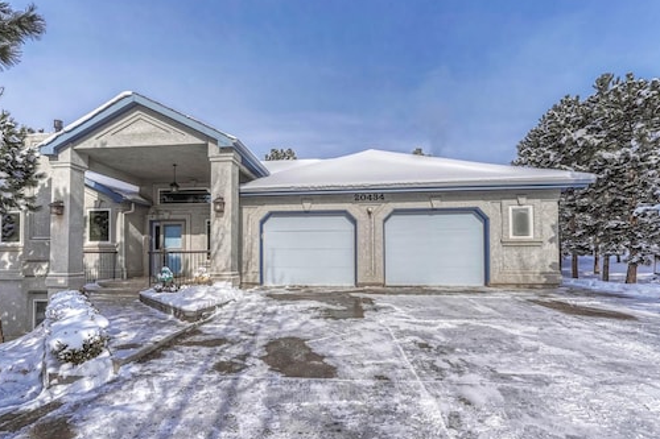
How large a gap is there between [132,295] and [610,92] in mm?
20760

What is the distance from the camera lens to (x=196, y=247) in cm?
1295

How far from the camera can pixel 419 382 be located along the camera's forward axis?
3.48m

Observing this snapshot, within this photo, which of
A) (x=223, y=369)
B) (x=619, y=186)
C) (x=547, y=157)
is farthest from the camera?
(x=547, y=157)

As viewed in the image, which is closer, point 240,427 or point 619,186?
point 240,427

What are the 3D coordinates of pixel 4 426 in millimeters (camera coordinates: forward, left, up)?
(2529, 2577, -1639)

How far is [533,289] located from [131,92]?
12.1 metres

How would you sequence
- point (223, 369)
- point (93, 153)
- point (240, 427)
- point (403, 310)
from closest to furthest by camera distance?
point (240, 427), point (223, 369), point (403, 310), point (93, 153)

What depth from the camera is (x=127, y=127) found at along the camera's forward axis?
29.2ft

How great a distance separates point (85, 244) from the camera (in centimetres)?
1146

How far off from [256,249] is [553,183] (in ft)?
28.6

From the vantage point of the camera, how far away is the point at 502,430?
105 inches

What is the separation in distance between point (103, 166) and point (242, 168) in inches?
178

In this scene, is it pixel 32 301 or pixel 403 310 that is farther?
pixel 32 301

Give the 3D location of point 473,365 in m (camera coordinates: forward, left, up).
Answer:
(3.98, -1.54, -1.61)

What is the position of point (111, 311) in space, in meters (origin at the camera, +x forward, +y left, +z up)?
(6.62, 4.40, -1.85)

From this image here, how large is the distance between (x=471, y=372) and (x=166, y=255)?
1203 centimetres

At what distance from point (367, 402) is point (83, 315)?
3610 millimetres

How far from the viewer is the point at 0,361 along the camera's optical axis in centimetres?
462

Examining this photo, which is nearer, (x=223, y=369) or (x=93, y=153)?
(x=223, y=369)

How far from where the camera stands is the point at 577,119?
17.5m

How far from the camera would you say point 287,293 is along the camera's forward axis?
9083 millimetres

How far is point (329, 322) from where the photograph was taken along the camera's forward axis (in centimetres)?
590
